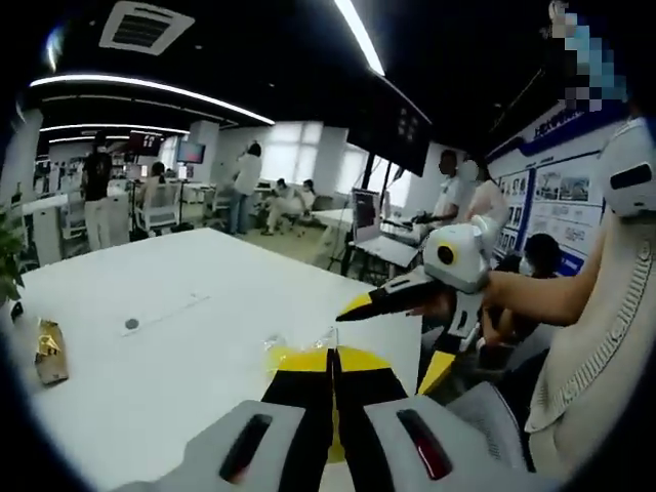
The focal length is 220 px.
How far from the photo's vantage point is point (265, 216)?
4266mm

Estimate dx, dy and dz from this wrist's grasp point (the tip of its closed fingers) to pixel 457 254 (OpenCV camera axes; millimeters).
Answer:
(130, -42, 70)

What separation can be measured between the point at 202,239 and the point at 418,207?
4.31 meters

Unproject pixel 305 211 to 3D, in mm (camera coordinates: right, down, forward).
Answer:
(-502, -661, 4100)

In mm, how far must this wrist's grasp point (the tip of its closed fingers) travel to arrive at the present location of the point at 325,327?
432

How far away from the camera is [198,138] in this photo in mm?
4909

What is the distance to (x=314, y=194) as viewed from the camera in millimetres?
4216

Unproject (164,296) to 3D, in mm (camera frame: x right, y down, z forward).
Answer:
(-465, 140, 458)

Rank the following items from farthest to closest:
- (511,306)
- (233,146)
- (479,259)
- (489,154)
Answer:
(233,146), (489,154), (511,306), (479,259)

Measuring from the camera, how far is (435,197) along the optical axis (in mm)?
4202

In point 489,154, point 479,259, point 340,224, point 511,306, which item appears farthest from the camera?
point 489,154

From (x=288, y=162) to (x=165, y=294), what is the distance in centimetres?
520.9

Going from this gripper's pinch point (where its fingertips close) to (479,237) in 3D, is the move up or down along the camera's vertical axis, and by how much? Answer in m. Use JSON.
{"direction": "up", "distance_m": 0.060}

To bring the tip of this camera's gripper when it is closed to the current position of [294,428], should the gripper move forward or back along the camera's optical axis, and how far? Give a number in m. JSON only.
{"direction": "back", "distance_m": 0.081}

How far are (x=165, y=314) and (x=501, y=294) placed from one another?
669mm

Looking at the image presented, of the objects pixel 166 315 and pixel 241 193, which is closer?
pixel 166 315

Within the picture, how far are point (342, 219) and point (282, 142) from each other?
4.00 metres

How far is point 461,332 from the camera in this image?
0.17 meters

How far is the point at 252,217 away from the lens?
167.99 inches

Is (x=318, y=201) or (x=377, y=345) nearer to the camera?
(x=377, y=345)

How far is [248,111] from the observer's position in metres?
4.10

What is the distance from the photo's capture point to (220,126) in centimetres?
554.7

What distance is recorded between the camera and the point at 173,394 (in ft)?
0.74

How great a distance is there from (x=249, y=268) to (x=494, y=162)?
4.03 m

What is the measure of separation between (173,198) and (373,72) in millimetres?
2728

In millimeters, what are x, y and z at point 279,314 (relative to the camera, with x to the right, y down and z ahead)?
(-139, 179, 542)
